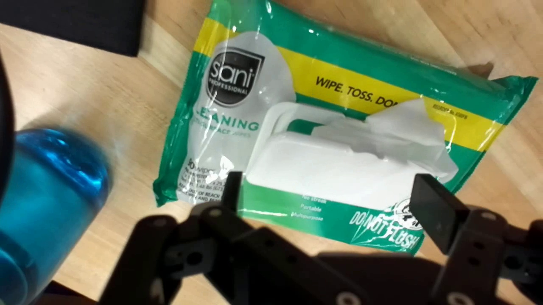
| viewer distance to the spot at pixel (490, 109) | 0.203m. |
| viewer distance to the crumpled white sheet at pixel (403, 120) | 0.193m. |
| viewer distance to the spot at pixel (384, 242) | 0.249m. |
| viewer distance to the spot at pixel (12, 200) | 0.193m. |
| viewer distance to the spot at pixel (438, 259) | 0.331m. |
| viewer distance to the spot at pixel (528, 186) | 0.286m. |
